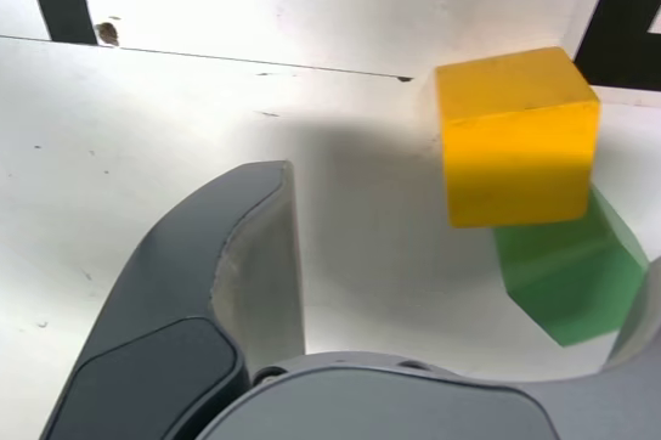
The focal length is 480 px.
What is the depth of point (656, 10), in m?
0.141
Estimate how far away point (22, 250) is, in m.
0.269
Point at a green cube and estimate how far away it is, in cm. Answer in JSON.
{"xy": [574, 275], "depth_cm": 14.6}
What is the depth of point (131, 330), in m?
0.075
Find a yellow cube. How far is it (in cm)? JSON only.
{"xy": [519, 112], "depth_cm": 12.7}
